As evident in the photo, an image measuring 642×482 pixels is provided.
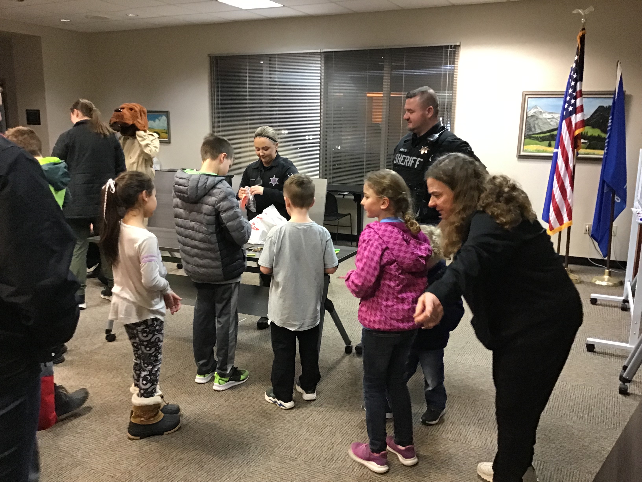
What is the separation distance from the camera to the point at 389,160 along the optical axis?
6.46 m

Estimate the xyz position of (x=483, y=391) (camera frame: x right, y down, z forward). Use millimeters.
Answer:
(913, 847, 2820)

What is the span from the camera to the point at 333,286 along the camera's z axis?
488 cm

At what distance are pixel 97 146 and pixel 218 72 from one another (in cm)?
360

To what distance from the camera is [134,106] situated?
476cm

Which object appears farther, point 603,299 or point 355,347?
point 603,299

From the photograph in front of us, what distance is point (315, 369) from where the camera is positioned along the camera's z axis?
269 cm

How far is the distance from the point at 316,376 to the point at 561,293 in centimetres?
147

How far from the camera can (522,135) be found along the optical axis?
5.67 meters

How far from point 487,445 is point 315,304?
3.39 ft

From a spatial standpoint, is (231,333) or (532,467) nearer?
(532,467)

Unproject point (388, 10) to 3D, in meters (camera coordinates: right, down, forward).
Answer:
(0.81, -2.78, 6.04)

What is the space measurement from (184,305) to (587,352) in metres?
2.96

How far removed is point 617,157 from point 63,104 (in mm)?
7606

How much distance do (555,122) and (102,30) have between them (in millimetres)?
6706

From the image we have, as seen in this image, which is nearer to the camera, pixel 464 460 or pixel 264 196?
pixel 464 460

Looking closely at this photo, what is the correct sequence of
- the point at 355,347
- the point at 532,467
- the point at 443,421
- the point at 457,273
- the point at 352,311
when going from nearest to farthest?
the point at 457,273 < the point at 532,467 < the point at 443,421 < the point at 355,347 < the point at 352,311

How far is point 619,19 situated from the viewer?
16.6 feet

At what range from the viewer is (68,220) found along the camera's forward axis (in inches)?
157

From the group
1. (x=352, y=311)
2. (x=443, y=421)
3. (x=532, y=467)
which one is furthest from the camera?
(x=352, y=311)

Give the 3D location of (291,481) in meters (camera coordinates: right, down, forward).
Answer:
(-0.12, 0.99, 2.05)

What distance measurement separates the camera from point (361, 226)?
6551 mm

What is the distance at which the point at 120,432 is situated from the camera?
7.89 ft
